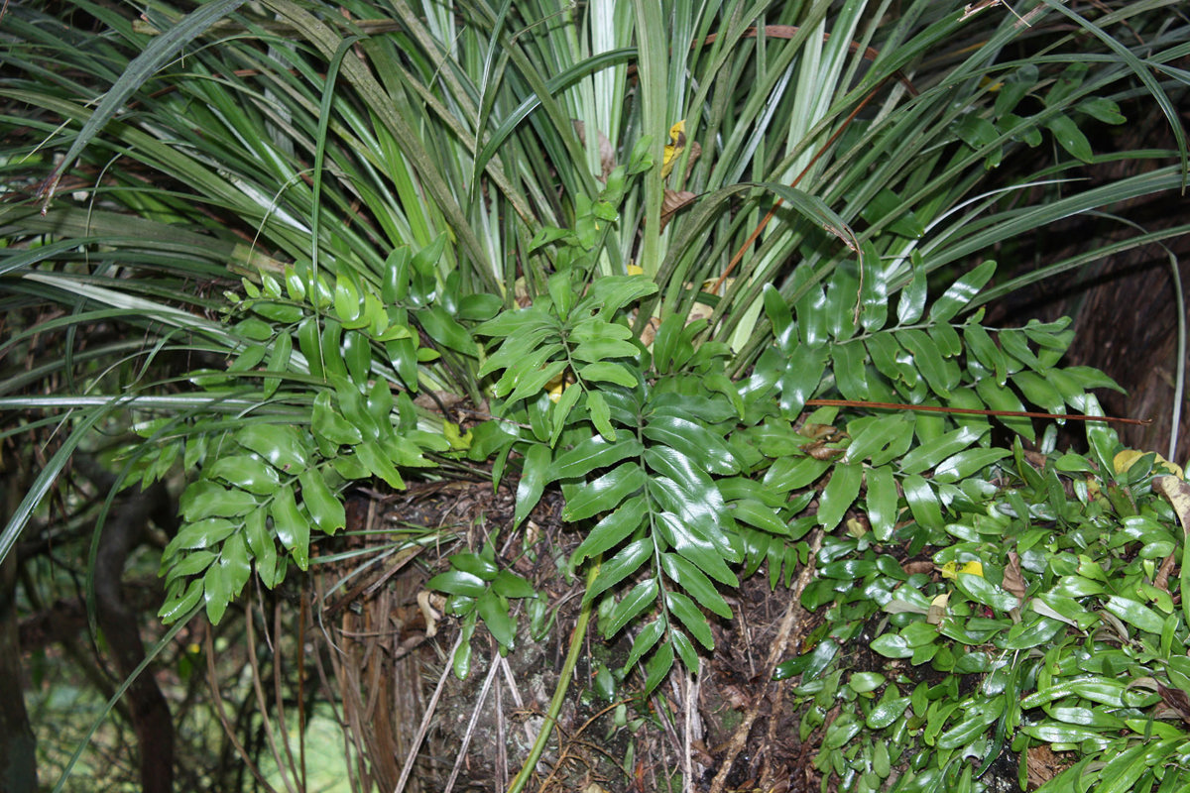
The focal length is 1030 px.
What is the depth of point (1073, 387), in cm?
105.8
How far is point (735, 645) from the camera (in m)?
1.085
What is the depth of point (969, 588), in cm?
95.2
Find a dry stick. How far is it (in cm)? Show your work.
Pixel: (965, 411)
Edge pixels: (805, 401), (1150, 421)
Span in the image = √((1150 − 805)² + (421 − 401)²) = 346 px
True span ≈ 34.0 cm
Distance = focal length × true span / span in the image = 1030 × 34.0 / 346 = 101.2 cm
